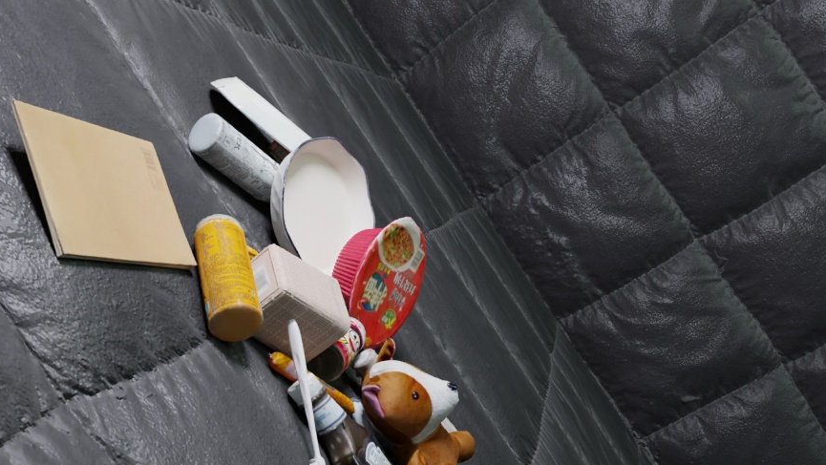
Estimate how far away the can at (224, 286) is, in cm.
95.0
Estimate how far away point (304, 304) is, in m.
0.96
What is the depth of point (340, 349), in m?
1.08
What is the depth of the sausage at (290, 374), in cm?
103.0
